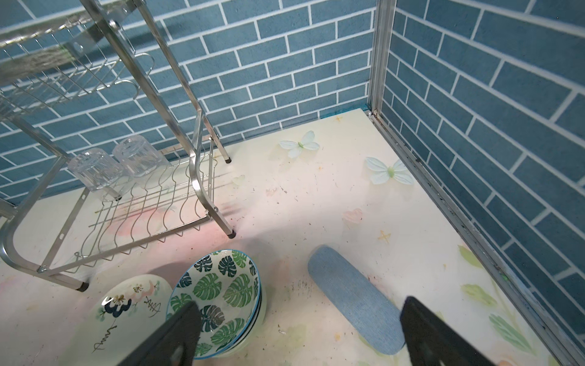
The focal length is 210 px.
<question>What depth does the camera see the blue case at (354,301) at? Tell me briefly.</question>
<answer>Maybe 298 mm.</answer>
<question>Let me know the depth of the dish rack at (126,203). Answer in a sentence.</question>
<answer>The camera is 551 mm from the dish rack at (126,203).</answer>
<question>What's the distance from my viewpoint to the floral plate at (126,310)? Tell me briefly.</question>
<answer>Estimated at 345 mm.</answer>
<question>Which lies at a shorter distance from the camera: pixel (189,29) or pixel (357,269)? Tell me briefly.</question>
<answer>Pixel (357,269), by the look of it.</answer>
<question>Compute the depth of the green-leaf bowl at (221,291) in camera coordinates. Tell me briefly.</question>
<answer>Maybe 316 mm.</answer>
